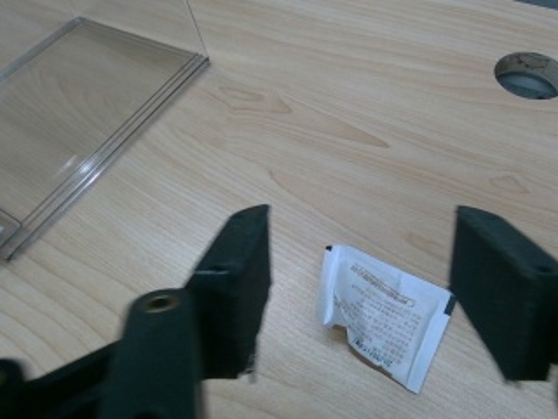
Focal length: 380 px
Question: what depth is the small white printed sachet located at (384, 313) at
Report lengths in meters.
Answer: 0.178 meters

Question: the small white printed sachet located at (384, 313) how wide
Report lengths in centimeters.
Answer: 5.8 centimeters

